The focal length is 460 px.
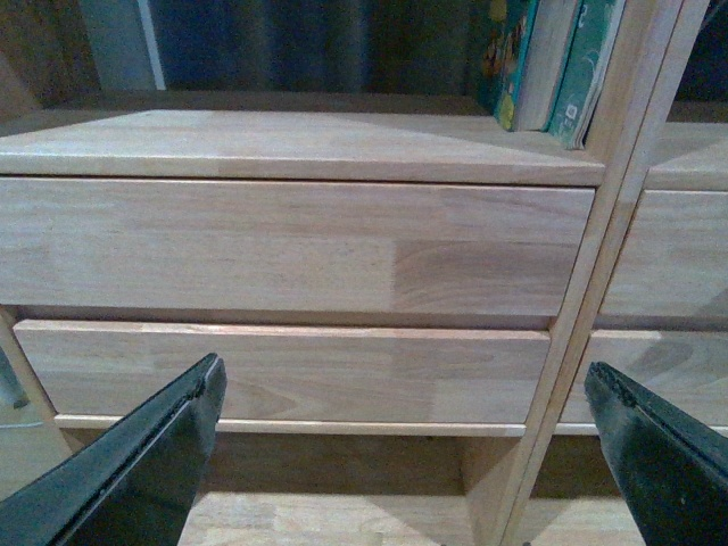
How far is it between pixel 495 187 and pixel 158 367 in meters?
0.39

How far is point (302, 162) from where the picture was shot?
1.205ft

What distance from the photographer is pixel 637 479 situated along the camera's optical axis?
8.5cm

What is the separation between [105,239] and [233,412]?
236 millimetres

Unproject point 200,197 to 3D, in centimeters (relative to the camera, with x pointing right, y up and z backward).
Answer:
(-13.7, 6.9, -38.1)

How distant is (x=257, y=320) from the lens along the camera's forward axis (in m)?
0.46

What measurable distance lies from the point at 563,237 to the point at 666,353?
19.8 cm

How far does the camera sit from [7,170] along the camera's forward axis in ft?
1.22

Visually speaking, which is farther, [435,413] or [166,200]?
[435,413]

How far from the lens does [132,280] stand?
0.42 meters

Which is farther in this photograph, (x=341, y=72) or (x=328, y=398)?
(x=341, y=72)

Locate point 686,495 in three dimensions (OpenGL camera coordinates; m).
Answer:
(0.053, -0.035, -0.074)

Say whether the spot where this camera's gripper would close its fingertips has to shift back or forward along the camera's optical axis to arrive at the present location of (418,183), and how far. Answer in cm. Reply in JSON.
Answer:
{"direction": "forward", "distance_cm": 27.6}

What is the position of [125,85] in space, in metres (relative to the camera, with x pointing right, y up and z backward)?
(-0.357, 0.290, -0.674)

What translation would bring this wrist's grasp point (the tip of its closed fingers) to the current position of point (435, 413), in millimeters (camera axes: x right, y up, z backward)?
(73, -133, -421)

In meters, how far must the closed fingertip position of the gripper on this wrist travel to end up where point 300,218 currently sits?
0.31

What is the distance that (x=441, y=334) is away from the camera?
0.46 meters

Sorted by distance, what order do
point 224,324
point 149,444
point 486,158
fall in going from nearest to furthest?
point 149,444
point 486,158
point 224,324

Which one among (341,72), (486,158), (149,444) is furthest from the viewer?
(341,72)

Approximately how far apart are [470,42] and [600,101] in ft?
1.11

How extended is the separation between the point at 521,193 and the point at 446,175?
0.215 ft

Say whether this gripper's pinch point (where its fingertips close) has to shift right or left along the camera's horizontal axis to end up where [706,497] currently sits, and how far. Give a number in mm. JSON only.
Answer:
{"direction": "right", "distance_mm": 44}

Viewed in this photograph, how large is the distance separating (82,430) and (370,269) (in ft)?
1.45

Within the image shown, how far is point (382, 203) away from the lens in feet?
1.26

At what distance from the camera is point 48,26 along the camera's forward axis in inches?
20.33

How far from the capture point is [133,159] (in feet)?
1.21

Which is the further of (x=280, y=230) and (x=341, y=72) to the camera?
(x=341, y=72)
